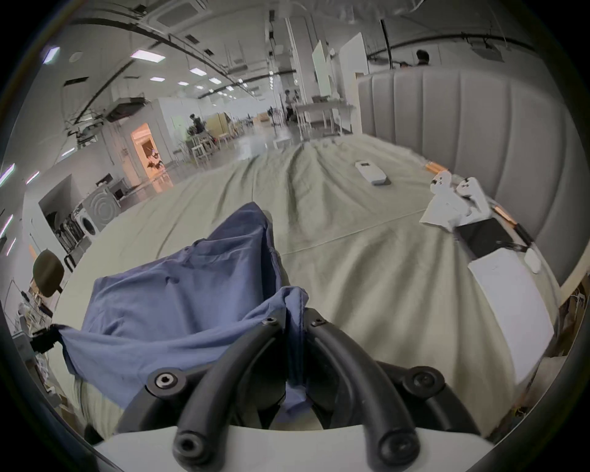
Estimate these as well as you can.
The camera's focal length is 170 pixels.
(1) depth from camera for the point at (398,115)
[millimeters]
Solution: Approx. 508 mm
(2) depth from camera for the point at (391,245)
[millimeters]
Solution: Approx. 248 mm
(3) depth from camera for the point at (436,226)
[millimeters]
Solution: Approx. 252 mm
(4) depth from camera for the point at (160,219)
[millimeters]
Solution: Approx. 508 mm
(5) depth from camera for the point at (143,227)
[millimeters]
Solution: Approx. 503 mm
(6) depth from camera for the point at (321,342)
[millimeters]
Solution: Approx. 70 mm
